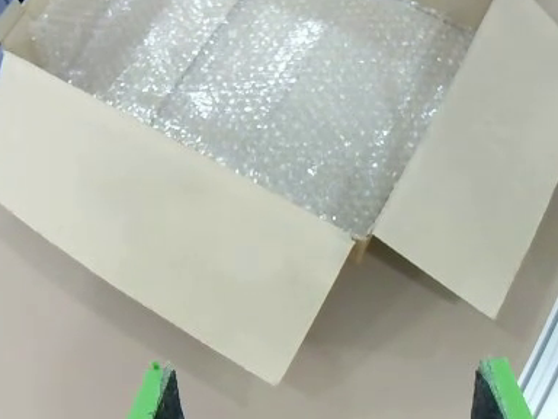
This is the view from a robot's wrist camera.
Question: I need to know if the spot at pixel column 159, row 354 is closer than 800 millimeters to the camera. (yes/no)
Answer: Yes.

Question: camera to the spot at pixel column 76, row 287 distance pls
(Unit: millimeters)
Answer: It's about 449 millimeters away.

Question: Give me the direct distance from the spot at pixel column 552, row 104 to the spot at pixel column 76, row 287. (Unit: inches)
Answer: roughly 17.2 inches

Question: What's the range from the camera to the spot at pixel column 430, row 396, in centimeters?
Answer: It's roughly 39.7 centimeters from the lens.

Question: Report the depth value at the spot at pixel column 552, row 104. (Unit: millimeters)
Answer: About 378 millimeters from the camera.

